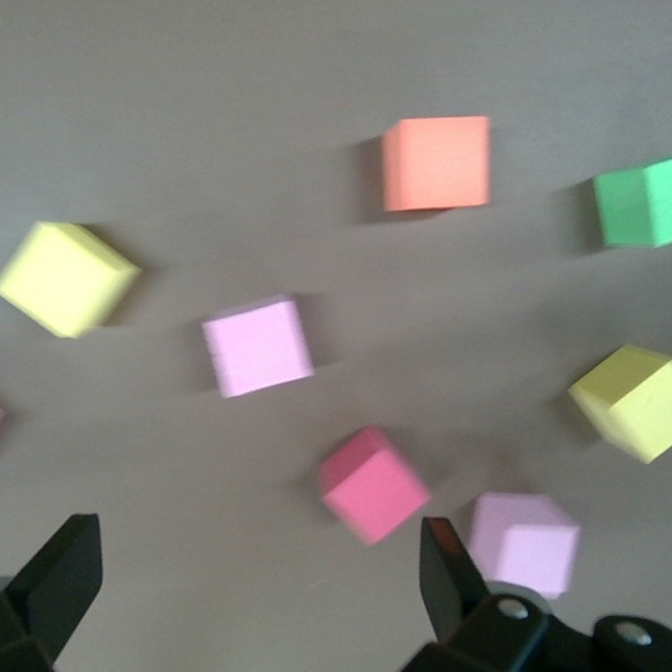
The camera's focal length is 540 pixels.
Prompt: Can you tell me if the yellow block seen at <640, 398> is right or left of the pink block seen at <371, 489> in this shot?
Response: right

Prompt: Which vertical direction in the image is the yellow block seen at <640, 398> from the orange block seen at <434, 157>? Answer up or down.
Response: down

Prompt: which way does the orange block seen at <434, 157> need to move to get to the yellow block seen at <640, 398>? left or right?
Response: right

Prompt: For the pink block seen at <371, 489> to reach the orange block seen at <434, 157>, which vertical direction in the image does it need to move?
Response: up

